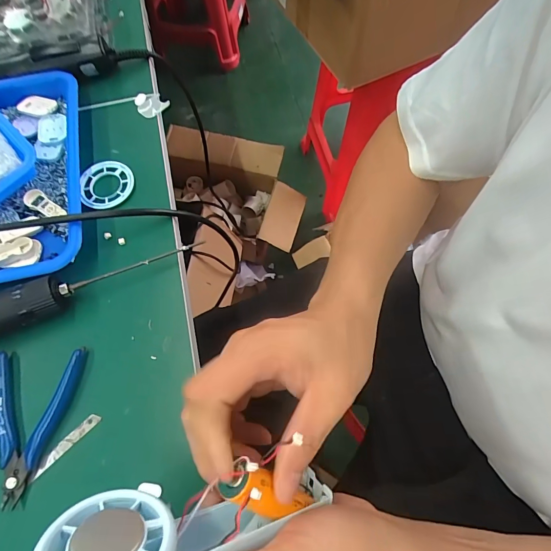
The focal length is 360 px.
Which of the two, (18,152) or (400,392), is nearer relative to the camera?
(18,152)

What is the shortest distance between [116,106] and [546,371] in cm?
49.4

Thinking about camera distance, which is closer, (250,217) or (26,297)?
(26,297)

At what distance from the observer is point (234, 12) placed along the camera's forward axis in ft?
5.348

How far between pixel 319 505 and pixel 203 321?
0.426m

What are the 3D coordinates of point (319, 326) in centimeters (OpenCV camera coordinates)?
(2.7, 3.1, 22.7)

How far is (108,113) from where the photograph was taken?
438 mm

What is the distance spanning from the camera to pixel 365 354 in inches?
9.42

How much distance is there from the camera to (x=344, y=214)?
348 millimetres

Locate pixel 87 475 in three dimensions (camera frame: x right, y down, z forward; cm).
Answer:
(-14.5, 15.4, 28.0)

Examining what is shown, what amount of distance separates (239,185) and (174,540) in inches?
42.76

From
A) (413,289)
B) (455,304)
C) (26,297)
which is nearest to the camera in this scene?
(26,297)

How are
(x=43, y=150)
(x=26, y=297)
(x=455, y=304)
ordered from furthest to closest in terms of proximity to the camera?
(x=43, y=150) > (x=455, y=304) > (x=26, y=297)

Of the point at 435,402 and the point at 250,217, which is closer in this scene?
the point at 435,402

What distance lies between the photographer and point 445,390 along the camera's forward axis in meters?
0.410

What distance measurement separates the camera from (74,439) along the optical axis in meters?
0.292

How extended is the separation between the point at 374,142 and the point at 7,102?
422 millimetres

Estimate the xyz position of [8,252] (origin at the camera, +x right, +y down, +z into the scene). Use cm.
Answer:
(-25.4, -2.2, 34.6)

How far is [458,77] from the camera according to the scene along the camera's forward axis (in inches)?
11.01

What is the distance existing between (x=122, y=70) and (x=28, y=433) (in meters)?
0.426

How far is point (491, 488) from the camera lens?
372 mm

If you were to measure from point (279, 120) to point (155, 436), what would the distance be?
137.5cm

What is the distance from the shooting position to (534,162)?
0.716 ft
